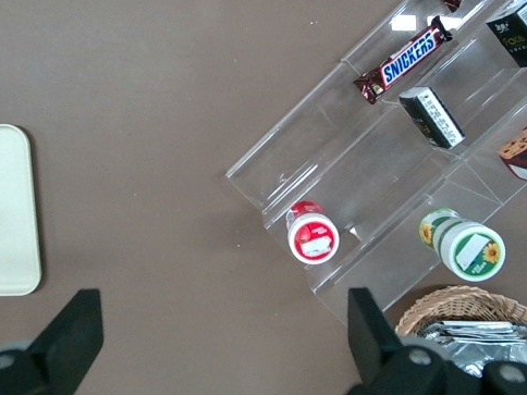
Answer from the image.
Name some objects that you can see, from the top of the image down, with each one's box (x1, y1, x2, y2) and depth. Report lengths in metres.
- brown candy bar: [354, 16, 452, 104], 0.527 m
- small black box: [400, 87, 465, 149], 0.454 m
- white bottle red label: [286, 201, 340, 264], 0.427 m
- white bottle green cap: [438, 222, 506, 282], 0.381 m

